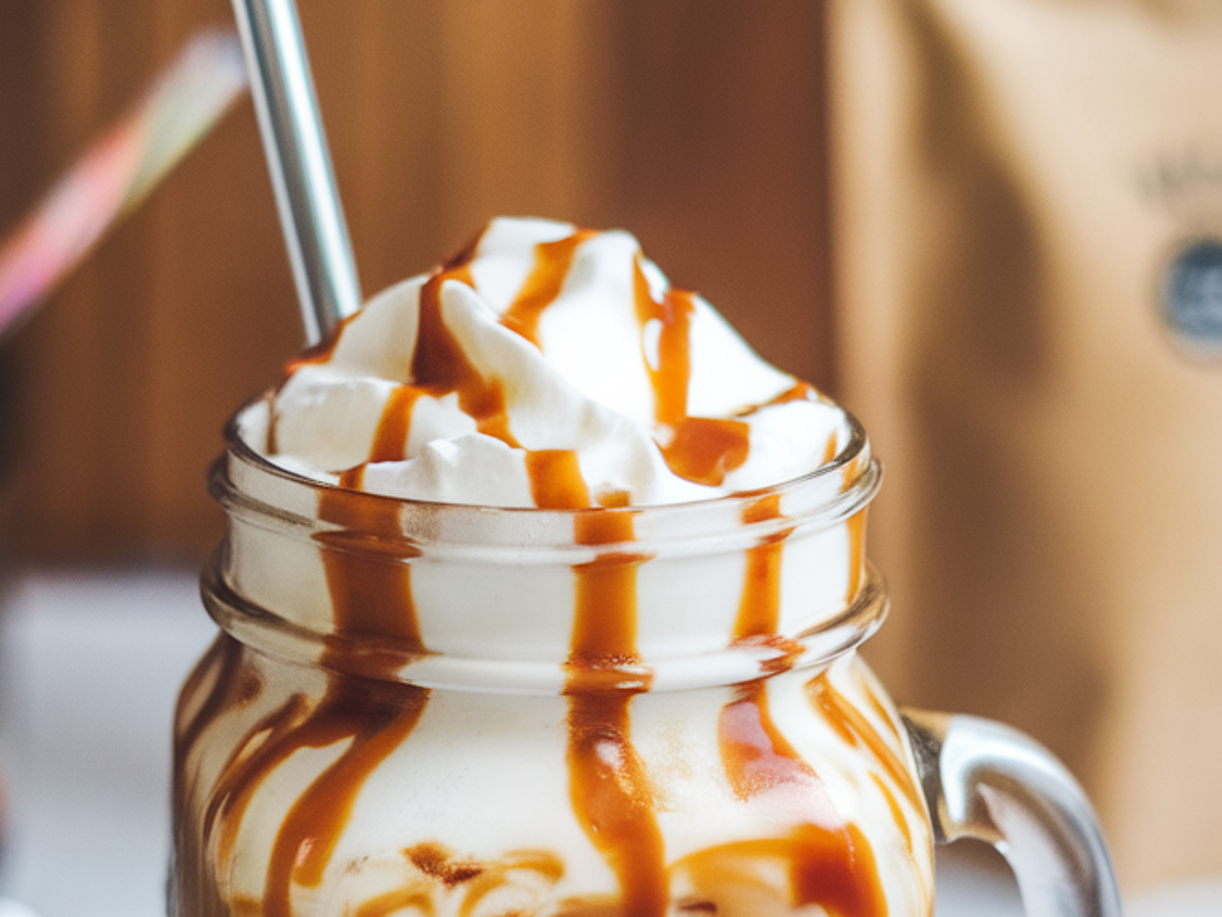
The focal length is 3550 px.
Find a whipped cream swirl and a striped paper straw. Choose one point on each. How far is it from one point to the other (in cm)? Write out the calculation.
Whipped cream swirl: at (546, 385), depth: about 37.0 cm
Striped paper straw: at (85, 205), depth: about 56.3 cm
Offset in the image plane: about 8.4 cm
Depth offset = 56.3 - 37.0 = 19.3 cm
Distance = sqrt(offset in the image plane^2 + depth offset^2) = sqrt(8.4^2 + 19.3^2) = 21.0 cm
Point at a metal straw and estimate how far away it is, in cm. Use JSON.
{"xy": [266, 21], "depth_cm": 41.1}
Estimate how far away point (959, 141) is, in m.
0.58
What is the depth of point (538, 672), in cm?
36.1
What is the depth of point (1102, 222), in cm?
57.5
